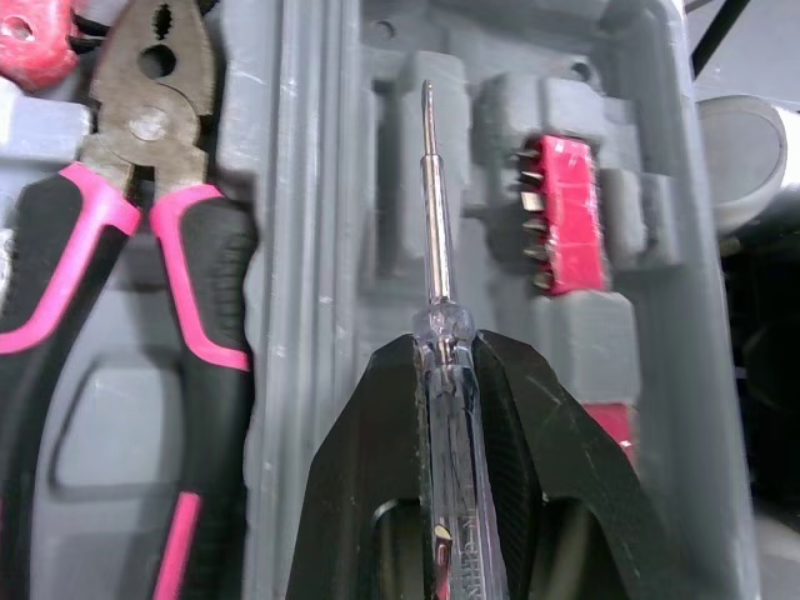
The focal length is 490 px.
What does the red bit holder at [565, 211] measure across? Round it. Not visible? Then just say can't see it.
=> It measures about 0.02 m.
